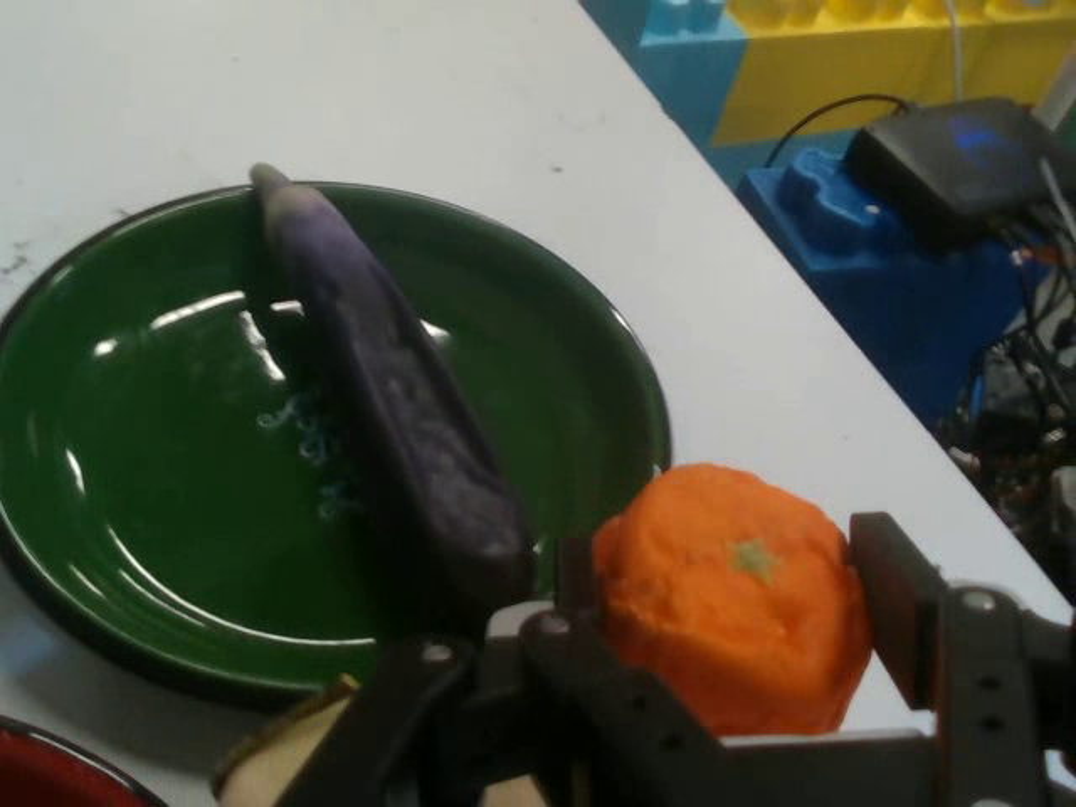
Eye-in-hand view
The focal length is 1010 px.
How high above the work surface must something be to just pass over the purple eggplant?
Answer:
Its top is 4.6 centimeters up.
